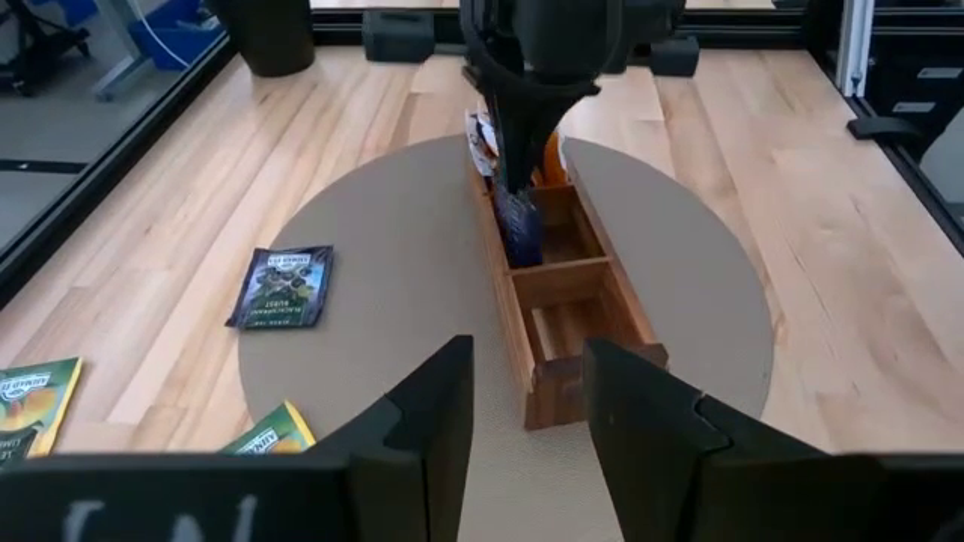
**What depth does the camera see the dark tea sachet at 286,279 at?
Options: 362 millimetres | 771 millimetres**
362 millimetres

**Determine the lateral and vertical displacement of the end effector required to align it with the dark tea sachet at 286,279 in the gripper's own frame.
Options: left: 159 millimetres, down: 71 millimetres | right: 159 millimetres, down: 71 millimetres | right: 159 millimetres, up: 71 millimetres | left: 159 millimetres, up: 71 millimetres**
left: 159 millimetres, down: 71 millimetres

